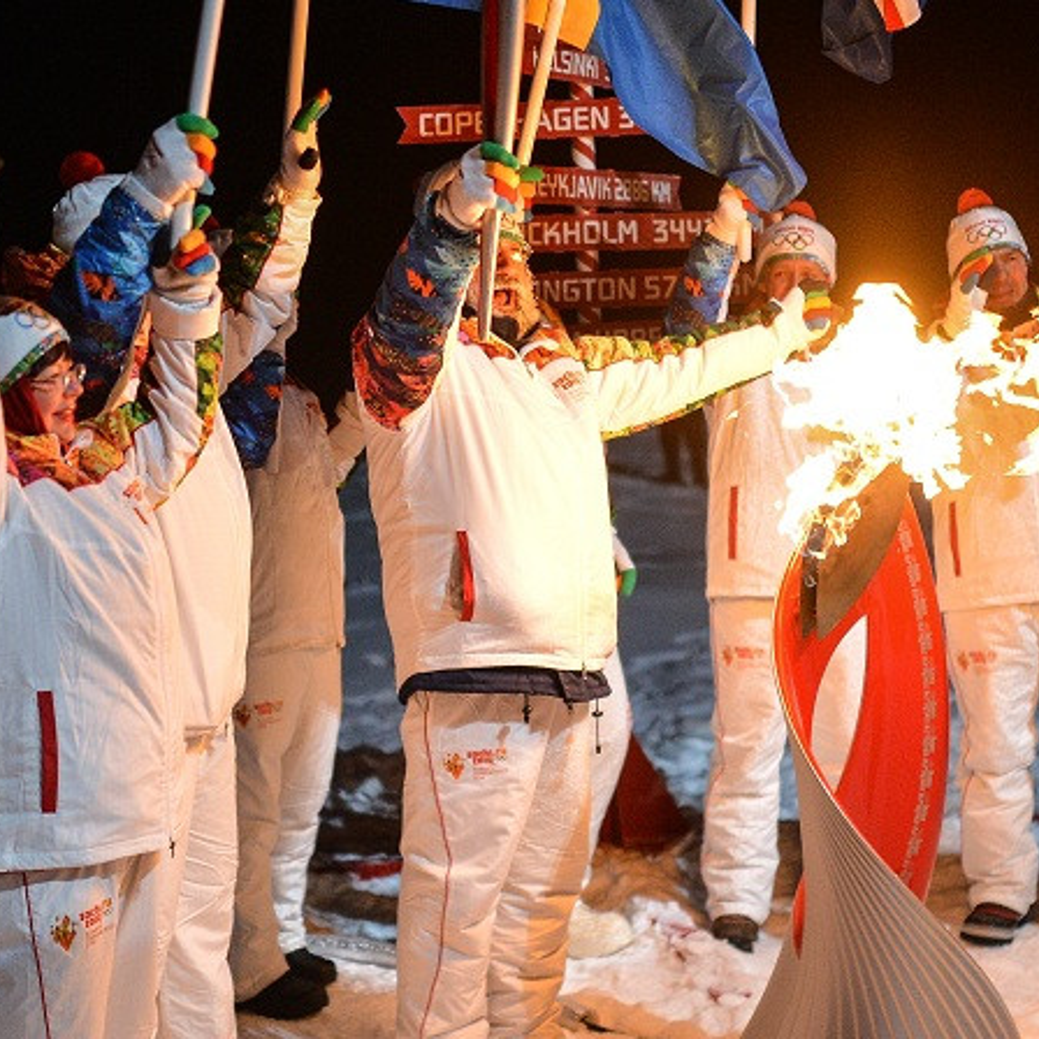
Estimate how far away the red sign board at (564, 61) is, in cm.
742.2
